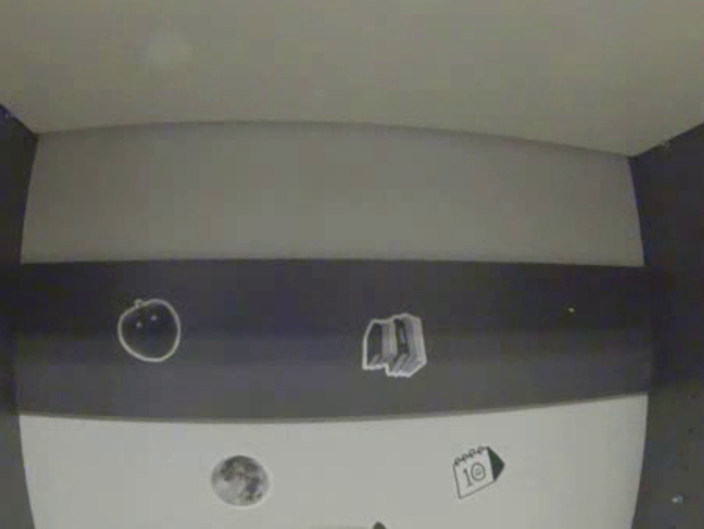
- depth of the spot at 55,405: 0.28 meters
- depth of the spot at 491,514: 0.32 meters
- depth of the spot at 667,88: 0.28 meters
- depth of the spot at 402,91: 0.31 meters
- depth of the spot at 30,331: 0.29 meters
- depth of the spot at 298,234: 0.33 meters
